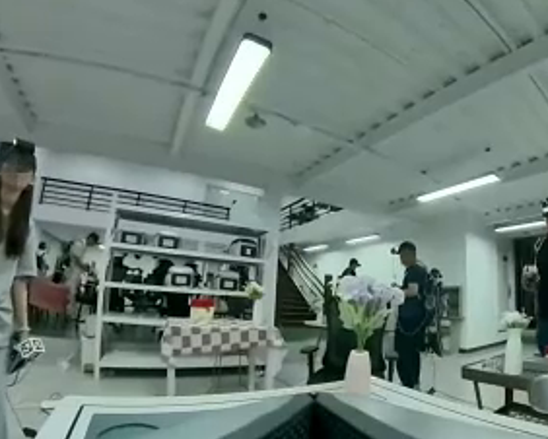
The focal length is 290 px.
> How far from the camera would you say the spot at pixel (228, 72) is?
208 centimeters
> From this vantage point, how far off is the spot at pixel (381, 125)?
307 centimeters
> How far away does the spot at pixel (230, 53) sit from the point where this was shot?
237 centimeters
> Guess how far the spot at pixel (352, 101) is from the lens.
280 centimeters
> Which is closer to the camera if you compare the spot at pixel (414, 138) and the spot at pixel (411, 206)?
The spot at pixel (414, 138)
